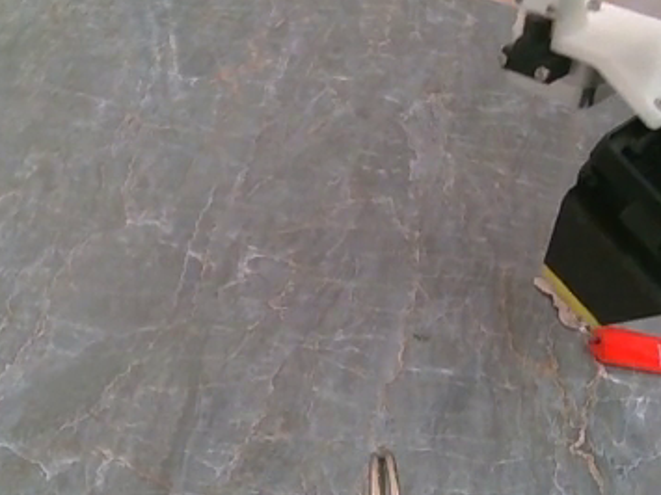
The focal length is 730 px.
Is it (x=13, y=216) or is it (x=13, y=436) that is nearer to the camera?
(x=13, y=436)

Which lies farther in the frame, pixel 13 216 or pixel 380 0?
pixel 380 0

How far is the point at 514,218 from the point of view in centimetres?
42.6

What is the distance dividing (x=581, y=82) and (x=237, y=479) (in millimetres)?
210

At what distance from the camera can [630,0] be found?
2.030 feet

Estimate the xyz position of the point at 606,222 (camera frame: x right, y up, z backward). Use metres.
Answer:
(0.105, 0.009, -0.275)

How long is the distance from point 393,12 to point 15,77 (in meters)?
0.284

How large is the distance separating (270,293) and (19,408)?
0.130 meters

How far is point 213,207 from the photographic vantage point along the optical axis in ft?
1.403

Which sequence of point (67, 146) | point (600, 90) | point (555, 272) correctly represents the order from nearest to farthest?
point (600, 90), point (555, 272), point (67, 146)

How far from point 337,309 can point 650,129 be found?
0.176 metres

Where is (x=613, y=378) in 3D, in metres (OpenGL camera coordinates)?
(0.137, -0.063, -0.343)

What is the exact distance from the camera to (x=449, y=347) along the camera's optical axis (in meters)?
0.357

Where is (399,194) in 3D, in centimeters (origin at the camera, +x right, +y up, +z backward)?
(4.1, 3.1, -43.9)

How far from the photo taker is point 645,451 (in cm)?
31.5

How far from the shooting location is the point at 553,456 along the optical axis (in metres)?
0.312

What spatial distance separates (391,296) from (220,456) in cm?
12.3

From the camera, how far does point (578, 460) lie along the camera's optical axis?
12.27 inches

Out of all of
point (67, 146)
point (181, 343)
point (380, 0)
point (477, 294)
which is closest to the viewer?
point (181, 343)

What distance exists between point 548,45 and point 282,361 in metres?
0.182

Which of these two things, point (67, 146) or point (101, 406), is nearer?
point (101, 406)

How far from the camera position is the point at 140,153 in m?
0.462

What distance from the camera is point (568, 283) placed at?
300mm
